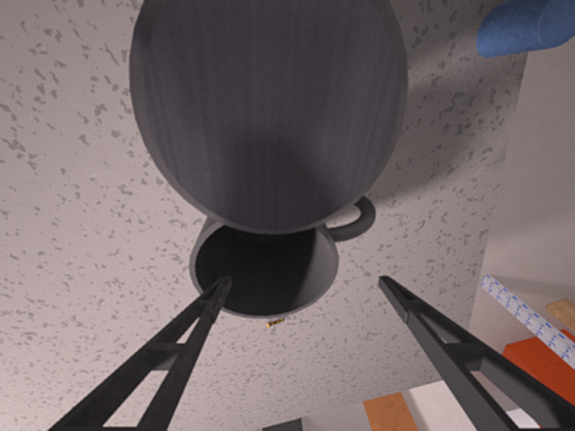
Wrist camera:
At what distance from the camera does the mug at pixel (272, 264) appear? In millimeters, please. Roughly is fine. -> Approx. 186 mm.
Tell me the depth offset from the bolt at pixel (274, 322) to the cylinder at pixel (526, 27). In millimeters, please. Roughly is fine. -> Approx. -161 mm.
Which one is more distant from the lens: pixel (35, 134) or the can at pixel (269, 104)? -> Pixel (35, 134).
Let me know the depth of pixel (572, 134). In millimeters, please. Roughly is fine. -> Approx. 926 mm.
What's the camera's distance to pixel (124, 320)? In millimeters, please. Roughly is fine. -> Approx. 254 mm.
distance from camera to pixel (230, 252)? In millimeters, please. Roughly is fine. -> Approx. 178 mm.
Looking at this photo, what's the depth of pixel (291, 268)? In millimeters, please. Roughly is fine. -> Approx. 175 mm.
